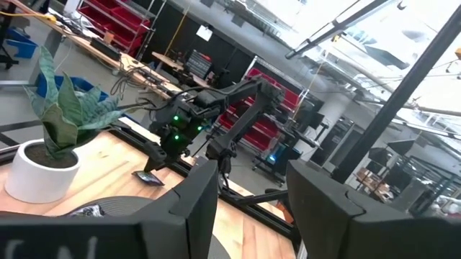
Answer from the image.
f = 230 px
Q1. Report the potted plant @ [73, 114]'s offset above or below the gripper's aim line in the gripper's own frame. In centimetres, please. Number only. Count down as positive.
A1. 4.6

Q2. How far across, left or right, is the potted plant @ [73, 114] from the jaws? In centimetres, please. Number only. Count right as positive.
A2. -27.1

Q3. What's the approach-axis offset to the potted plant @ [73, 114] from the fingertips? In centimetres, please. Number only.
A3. 26.7

